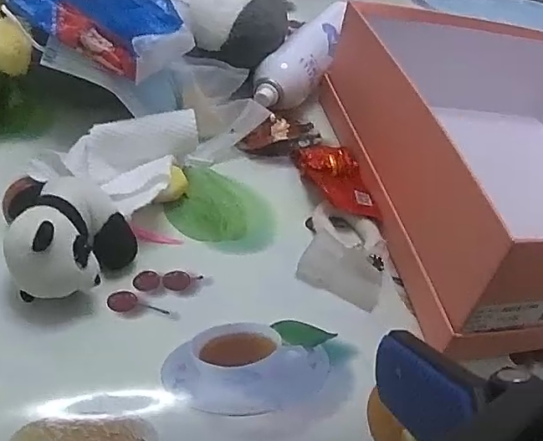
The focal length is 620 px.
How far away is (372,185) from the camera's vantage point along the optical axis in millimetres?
545

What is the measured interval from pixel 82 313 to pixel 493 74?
1.769ft

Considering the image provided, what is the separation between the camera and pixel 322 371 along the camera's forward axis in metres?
0.42

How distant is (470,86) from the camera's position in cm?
70.1

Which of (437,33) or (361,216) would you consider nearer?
(361,216)

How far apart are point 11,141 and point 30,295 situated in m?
0.19

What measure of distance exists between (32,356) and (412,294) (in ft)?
0.93

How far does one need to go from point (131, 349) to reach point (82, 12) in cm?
28.2

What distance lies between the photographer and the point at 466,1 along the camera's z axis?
100.7 cm

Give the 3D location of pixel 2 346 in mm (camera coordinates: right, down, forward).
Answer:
(-169, 83, 369)

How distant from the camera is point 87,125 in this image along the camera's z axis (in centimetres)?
55.3

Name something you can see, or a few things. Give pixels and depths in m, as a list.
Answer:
- panda plush (65,247): 0.375 m
- fruit-print mat (94,402): 0.362 m
- penguin plush (233,4): 0.583 m
- crumpled paper towel (136,155): 0.491 m
- blue tissue pack (94,4): 0.478 m

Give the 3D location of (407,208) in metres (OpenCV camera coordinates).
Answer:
(0.108, -0.009, 0.487)

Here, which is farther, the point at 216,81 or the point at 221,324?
the point at 216,81

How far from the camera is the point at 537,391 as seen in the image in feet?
0.31

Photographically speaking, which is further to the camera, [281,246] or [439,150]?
[281,246]

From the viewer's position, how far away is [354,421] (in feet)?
1.31

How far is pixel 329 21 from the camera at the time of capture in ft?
2.29
